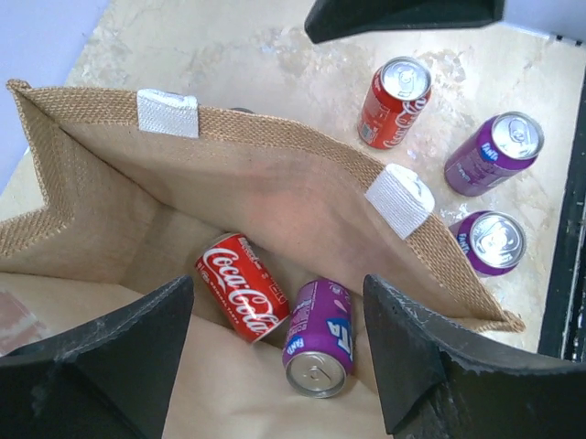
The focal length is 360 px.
Q1. tcp to the red cola can at [399, 91] along the approach axis, how far
Report lengths in meters.
A1. 0.27 meters

Q2. What's the distance from my viewpoint to the purple Fanta can at [491, 238], in meters?
A2. 0.34 meters

Q3. Looking at the image, is the red cola can at [399, 91] situated on the gripper's left or right?
A3. right

Q4. Does the purple Fanta can at [491, 238] lie left or right of the jaws?
A4. right

